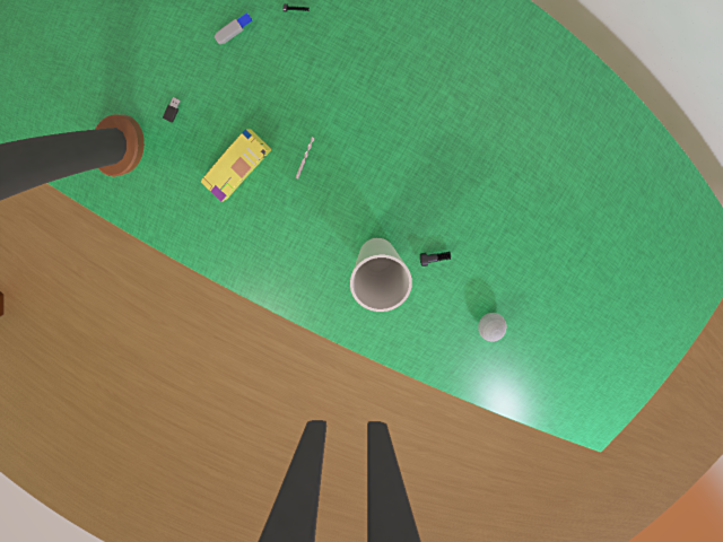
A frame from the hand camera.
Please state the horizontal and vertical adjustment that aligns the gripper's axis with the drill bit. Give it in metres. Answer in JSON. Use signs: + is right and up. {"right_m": -0.073, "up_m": 0.041}
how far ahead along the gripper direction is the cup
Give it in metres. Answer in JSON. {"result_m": 0.363}
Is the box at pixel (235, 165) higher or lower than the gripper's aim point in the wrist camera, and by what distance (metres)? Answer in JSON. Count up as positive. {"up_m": 0.042}
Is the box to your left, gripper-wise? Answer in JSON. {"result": true}
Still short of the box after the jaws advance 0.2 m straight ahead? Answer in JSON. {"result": true}
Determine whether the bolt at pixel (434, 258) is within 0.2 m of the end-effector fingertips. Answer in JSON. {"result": false}
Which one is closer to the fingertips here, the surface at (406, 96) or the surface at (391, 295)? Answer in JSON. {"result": "surface at (391, 295)"}
